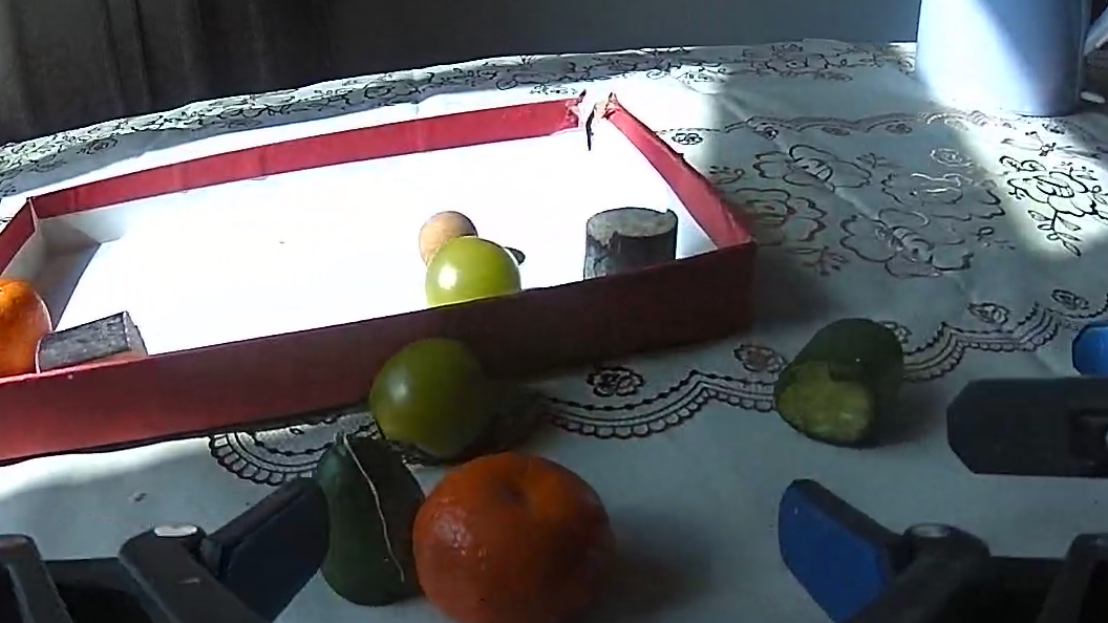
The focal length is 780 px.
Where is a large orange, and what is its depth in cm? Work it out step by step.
Location: (510, 535)
Edge pixels: (417, 517), (606, 573)
Size in pixels = sqrt((606 - 417)^2 + (573 - 517)^2) = 197 px
Physical size ≈ 4.3 cm
Distance = focal length * physical size / size in pixels = 780 * 4.3 / 197 = 17.0 cm
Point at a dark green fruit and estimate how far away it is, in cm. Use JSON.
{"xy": [364, 478], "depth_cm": 17.6}
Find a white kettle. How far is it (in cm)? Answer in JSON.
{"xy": [1005, 34], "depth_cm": 51.5}
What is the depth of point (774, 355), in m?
0.264
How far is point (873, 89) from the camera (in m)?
0.573
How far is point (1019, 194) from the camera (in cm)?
37.8
